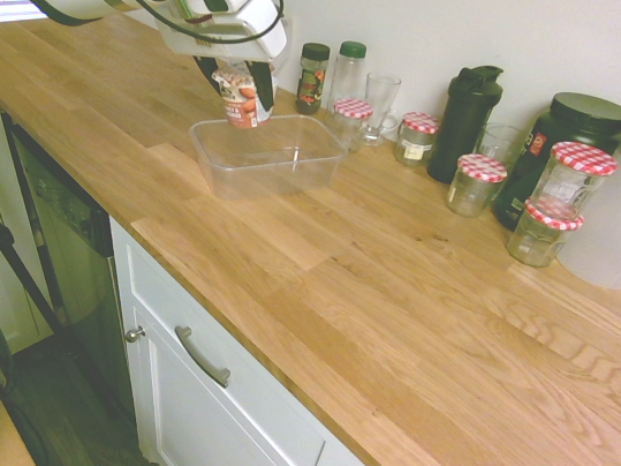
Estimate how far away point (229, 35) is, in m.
0.584
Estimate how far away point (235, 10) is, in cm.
52.5
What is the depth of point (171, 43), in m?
0.668
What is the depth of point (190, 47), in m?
0.651
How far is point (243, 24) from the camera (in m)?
0.559
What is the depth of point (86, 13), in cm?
48.0
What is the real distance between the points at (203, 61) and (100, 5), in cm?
22.4
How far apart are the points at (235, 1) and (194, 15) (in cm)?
6.8
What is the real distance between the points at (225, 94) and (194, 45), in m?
0.095
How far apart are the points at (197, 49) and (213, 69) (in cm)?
4.5
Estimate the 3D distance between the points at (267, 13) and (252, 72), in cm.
9.8
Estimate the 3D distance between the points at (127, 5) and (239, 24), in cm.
14.9
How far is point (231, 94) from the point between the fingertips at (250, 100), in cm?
3.8
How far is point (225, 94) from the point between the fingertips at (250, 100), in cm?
4.2
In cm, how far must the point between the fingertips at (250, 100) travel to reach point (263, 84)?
6.9
